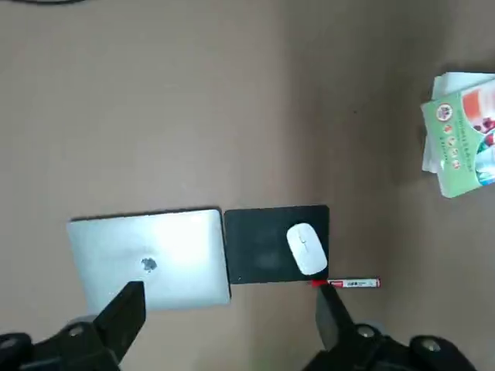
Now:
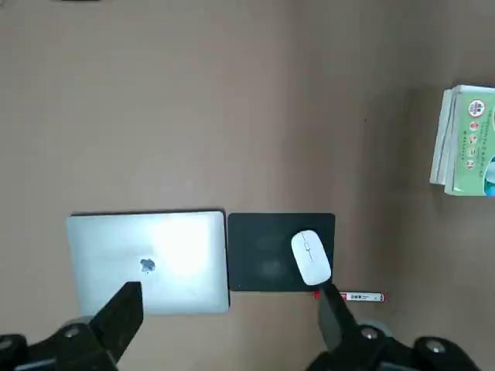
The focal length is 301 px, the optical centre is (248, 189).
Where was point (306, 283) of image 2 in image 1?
[303, 273]
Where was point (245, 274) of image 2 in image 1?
[244, 267]
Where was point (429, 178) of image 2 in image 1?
[421, 167]
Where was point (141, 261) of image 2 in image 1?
[143, 260]
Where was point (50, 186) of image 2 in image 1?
[48, 193]
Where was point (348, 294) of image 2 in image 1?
[344, 282]
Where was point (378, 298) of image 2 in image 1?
[374, 284]
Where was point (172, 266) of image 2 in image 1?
[173, 263]
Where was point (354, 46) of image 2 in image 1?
[343, 37]
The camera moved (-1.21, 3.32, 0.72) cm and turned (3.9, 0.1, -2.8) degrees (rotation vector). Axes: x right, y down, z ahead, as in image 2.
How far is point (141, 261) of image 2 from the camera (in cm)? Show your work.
In image 1: (143, 260)
Lens distortion: small
Corrected for the turn = (143, 260) rotated by (-3.9, -0.1, 2.8) degrees = (137, 277)
Parallax in y = 277 - 261 = 16 px
Pixels from centre = 277 - 189 = 88 px
Depth = (focal length * move down - pixels from centre * move ahead) / parallax = (301 * 3.32 - 88 * 0.72) / 16 = (999.32 - 63.36) / 16 = 935.96 / 16 = 58.5 cm
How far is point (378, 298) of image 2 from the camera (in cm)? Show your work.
In image 1: (374, 284)
Lens distortion: small
Corrected for the turn = (374, 284) rotated by (-3.9, -0.1, 2.8) degrees = (371, 313)
Parallax in y = 313 - 298 = 15 px
Pixels from centre = 313 - 189 = 124 px
Depth = (focal length * move down - pixels from centre * move ahead) / parallax = (301 * 3.32 - 124 * 0.72) / 15 = (999.32 - 89.28) / 15 = 910.04 / 15 = 60.7 cm
